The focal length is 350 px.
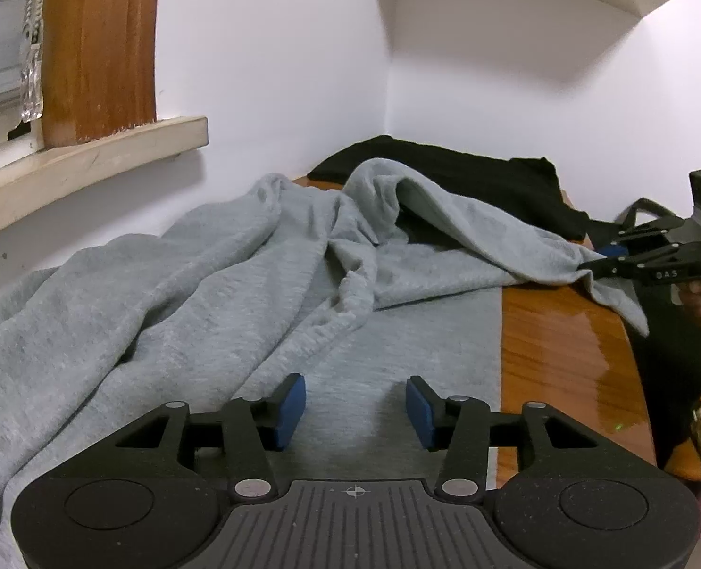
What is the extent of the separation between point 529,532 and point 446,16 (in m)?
0.798

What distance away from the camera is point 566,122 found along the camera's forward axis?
0.570 metres

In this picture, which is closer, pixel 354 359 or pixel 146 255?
pixel 354 359

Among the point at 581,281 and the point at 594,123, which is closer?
the point at 581,281

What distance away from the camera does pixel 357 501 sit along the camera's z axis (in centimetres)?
5.5

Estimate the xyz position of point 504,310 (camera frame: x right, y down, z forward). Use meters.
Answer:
(0.107, 0.018, 0.232)

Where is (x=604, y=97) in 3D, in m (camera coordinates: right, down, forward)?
(0.506, -0.385, 0.505)

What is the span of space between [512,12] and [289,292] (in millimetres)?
718

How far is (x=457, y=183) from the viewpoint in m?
0.495

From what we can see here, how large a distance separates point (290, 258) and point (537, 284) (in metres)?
0.200

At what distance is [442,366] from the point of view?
0.177 m

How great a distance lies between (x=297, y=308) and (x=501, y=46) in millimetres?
686

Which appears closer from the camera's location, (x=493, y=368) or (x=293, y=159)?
(x=493, y=368)

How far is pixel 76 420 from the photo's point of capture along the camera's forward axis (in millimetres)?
111

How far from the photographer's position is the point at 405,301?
8.62 inches

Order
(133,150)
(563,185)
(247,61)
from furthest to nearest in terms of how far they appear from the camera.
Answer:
(563,185), (247,61), (133,150)

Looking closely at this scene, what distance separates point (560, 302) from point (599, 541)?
0.249 meters

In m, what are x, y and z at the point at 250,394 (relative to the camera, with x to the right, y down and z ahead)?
(-0.043, 0.047, 0.143)

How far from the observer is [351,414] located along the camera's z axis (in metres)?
0.147

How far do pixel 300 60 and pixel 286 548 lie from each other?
508mm

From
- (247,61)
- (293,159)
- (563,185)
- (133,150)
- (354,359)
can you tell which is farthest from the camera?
(563,185)

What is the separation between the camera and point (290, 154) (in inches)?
18.14

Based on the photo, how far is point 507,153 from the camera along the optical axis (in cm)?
65.6
